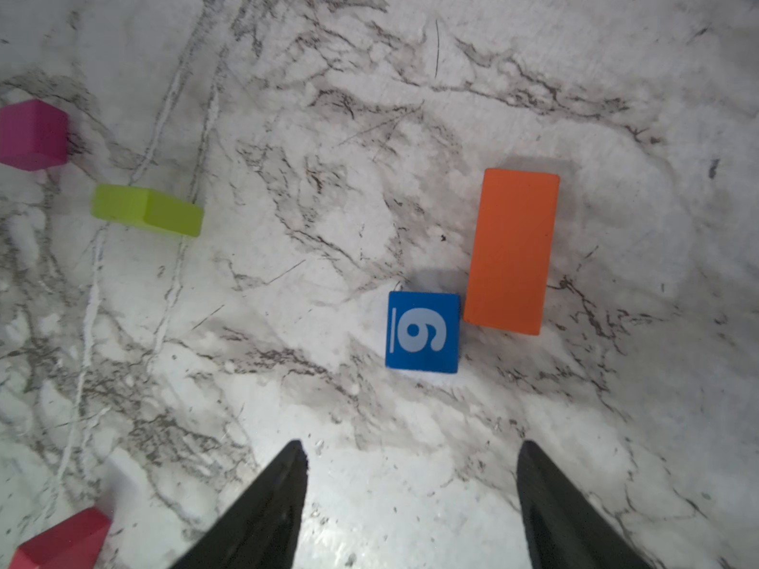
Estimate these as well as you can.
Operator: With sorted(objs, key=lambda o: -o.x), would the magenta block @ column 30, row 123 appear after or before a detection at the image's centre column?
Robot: after
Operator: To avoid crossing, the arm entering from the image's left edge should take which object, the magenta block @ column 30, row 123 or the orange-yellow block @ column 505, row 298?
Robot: the magenta block
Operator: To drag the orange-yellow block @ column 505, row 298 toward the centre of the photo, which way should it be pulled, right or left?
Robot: left
